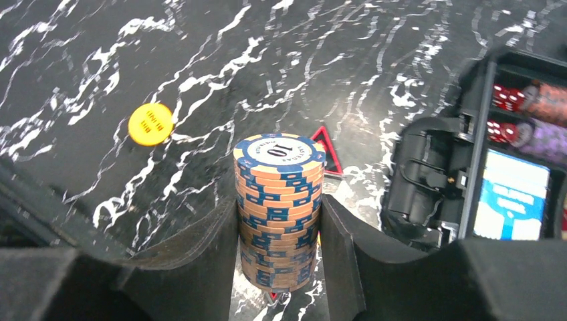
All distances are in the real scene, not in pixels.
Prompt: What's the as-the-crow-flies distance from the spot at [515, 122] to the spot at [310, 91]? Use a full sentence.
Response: The 3D distance between the spot at [515, 122] and the spot at [310, 91] comes to 0.233 m.

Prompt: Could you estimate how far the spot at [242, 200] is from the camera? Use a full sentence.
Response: From where the picture was taken, the spot at [242, 200] is about 0.127 m away.

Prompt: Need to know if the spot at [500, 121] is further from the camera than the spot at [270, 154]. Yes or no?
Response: yes

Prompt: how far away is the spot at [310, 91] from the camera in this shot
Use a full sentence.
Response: From the lens, the spot at [310, 91] is about 0.344 m away.

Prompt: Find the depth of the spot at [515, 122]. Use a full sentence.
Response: The scene depth at the spot at [515, 122] is 0.322 m.

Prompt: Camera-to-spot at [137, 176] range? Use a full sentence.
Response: From the lens, the spot at [137, 176] is about 0.319 m away.

